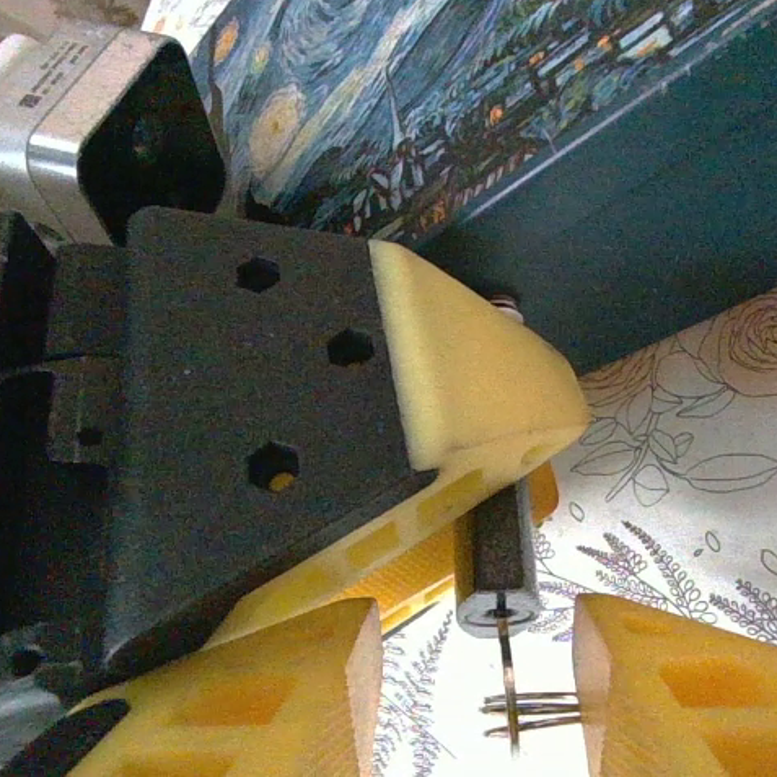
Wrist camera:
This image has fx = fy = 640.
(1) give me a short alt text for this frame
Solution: Robot grippers near a metal-pronged tool on floral paper
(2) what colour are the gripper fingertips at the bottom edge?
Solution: yellow-orange
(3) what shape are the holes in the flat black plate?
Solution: They're hexagonal.
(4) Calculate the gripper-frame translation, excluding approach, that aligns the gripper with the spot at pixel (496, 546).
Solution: Right 3 mm / up 12 mm.
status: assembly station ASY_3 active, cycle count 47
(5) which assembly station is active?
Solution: ASY_3
